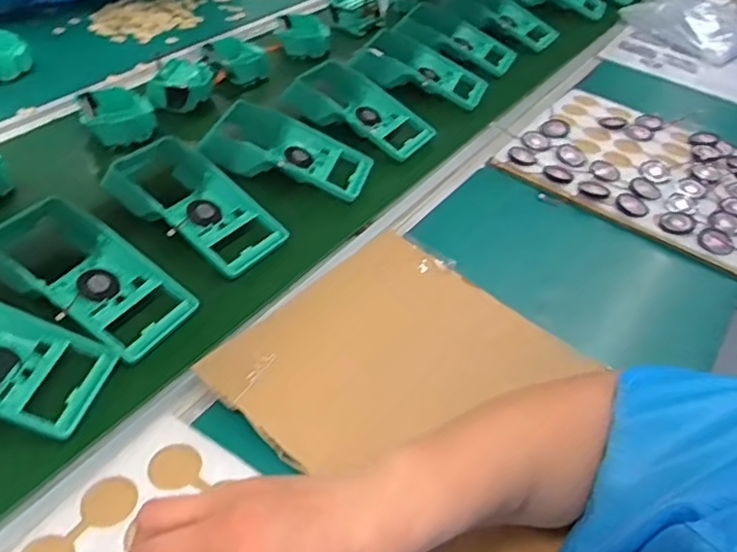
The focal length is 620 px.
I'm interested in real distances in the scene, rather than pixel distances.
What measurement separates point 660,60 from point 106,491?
1.075 metres

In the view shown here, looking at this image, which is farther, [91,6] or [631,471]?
[91,6]

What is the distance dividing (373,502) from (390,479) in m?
0.018

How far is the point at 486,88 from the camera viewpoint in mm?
923

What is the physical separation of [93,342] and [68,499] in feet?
0.437

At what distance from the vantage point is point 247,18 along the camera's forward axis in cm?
106.5

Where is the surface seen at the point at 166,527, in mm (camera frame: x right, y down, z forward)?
(-87, 109, 269)

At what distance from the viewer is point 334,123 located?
79.0 cm

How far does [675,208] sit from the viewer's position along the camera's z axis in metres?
0.714

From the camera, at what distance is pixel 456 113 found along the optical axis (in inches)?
34.48

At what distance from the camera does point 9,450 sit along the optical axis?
1.489 ft

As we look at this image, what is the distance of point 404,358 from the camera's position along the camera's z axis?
53.1 cm

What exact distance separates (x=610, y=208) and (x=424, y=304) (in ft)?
0.936

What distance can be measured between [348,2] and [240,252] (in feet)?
2.084

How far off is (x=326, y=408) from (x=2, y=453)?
235mm

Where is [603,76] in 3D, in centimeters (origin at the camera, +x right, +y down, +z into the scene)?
(38.8, -33.0, 103.2)

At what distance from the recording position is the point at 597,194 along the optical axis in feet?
2.363

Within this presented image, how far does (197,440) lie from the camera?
0.445 m

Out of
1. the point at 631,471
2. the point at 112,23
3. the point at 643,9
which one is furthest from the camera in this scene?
the point at 643,9

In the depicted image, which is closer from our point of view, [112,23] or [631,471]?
[631,471]

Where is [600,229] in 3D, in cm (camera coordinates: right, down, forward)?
(26.5, -5.4, 71.4)

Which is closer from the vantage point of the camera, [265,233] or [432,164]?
[265,233]

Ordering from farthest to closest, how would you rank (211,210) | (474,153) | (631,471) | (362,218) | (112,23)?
(112,23) > (474,153) > (362,218) > (211,210) > (631,471)
